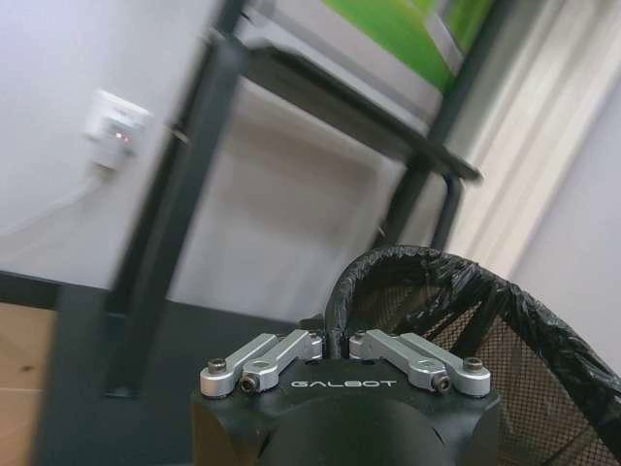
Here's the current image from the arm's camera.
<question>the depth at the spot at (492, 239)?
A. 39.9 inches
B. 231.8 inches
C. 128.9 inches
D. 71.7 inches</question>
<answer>A. 39.9 inches</answer>
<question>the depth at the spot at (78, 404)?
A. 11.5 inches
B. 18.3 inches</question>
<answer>B. 18.3 inches</answer>
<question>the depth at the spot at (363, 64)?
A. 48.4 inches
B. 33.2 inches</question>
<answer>B. 33.2 inches</answer>
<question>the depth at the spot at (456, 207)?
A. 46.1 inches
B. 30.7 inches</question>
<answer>B. 30.7 inches</answer>
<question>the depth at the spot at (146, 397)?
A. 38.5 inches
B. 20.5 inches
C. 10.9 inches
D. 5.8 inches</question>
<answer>B. 20.5 inches</answer>
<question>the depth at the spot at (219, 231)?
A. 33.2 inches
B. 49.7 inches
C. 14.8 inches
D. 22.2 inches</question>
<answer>A. 33.2 inches</answer>
